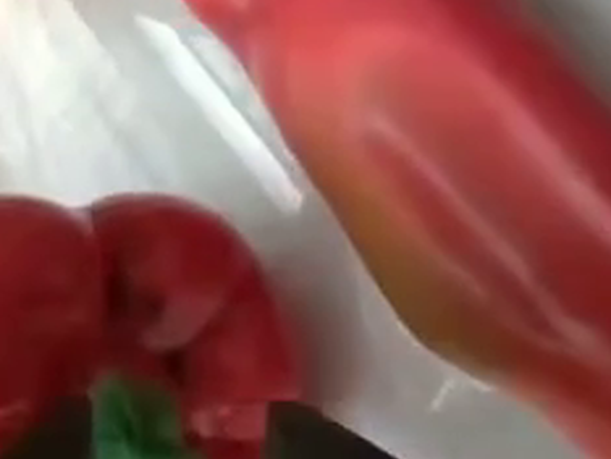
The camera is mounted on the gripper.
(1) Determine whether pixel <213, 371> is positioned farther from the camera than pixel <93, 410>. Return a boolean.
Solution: true
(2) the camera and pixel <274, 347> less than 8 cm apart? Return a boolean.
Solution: false
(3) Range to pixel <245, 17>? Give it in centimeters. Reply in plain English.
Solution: Relative to the camera, pixel <245, 17> sits at a depth of 13.1 cm.
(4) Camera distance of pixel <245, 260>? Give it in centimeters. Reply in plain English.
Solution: Pixel <245, 260> appears at a camera distance of 13.1 cm.
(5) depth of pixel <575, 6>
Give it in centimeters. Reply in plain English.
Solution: From where the picture was taken, pixel <575, 6> is about 13.3 cm away.
